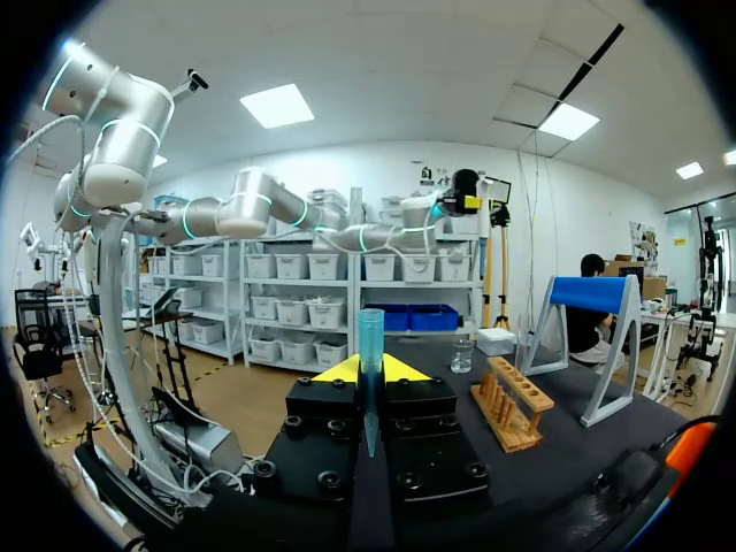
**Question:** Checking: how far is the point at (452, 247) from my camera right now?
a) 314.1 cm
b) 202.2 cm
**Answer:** b

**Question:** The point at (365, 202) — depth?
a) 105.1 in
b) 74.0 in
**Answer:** a

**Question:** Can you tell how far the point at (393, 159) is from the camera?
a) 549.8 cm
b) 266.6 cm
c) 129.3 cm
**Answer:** b

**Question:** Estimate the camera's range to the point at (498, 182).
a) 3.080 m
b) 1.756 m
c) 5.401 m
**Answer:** b

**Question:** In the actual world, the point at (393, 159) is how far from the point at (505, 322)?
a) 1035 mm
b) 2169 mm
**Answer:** b

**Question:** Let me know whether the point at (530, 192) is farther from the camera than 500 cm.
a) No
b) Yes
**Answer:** a

